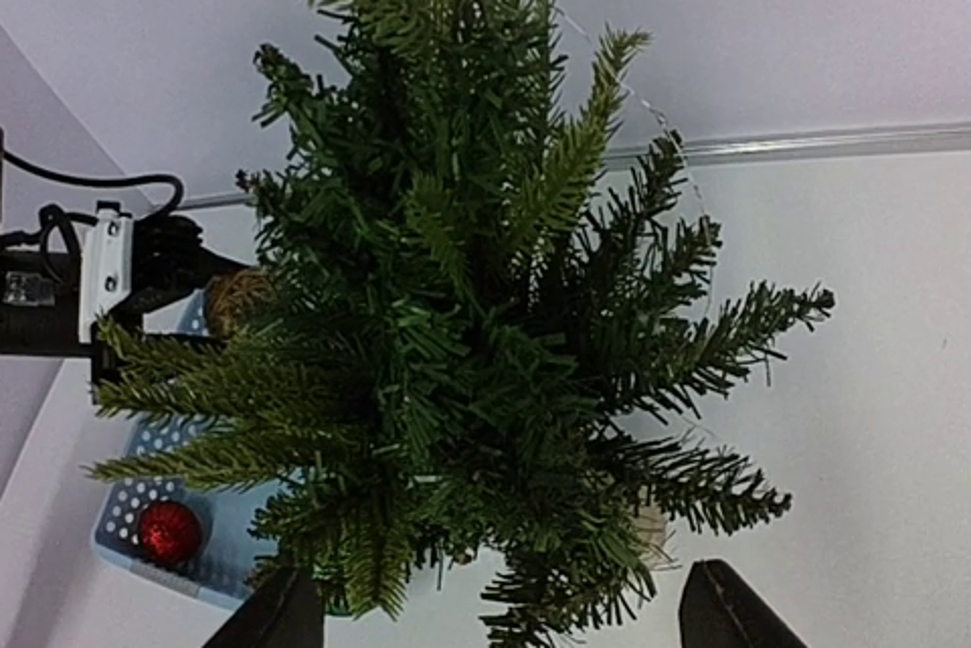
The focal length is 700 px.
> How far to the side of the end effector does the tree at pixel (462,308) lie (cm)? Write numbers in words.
One centimetre to the left
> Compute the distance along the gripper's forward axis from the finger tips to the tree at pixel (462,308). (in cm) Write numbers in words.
Twelve centimetres
